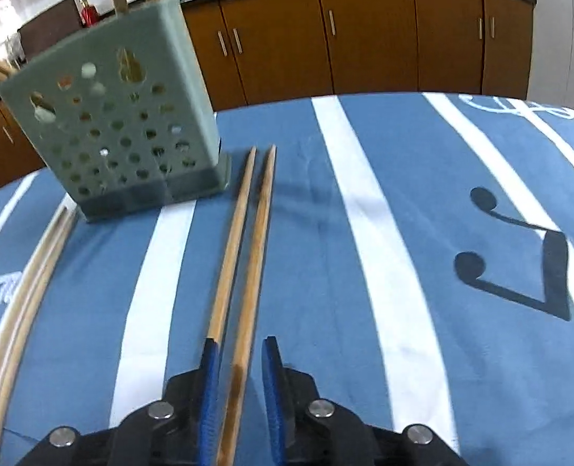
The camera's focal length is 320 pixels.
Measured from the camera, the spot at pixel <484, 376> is 118 mm away.
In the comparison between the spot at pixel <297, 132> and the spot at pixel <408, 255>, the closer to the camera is the spot at pixel <408, 255>.
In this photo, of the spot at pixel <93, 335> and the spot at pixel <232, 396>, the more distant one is the spot at pixel <93, 335>.
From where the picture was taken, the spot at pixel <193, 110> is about 185 mm away.
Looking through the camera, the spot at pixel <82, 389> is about 133 mm away.
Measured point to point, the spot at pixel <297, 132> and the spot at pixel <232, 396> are 228 mm apart.
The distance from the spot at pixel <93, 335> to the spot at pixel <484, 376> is 209 mm.
